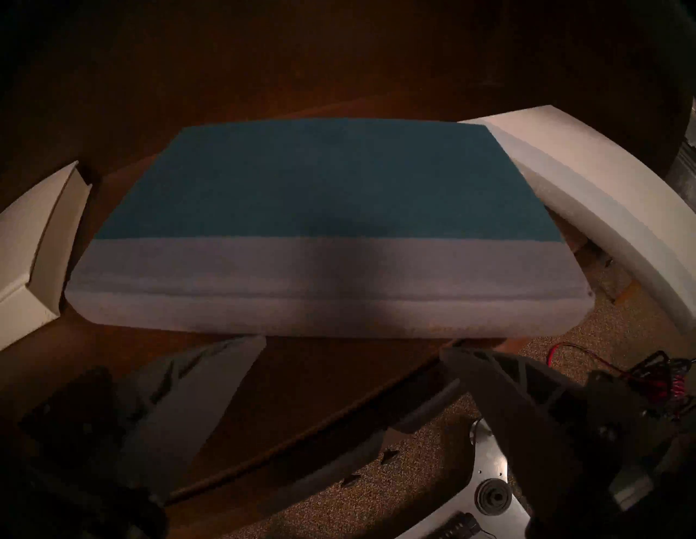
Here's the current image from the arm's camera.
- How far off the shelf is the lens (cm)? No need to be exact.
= 11
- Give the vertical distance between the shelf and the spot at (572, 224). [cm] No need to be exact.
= 0
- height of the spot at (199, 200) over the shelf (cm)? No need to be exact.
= 4
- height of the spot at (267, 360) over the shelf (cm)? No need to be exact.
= 0
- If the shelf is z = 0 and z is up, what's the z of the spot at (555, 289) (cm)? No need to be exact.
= 4
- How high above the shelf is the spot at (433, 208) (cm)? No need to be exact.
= 4
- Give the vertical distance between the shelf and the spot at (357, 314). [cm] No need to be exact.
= 3
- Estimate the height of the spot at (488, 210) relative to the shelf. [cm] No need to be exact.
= 4
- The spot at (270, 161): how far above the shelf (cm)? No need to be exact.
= 4
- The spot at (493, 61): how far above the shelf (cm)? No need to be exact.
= 3
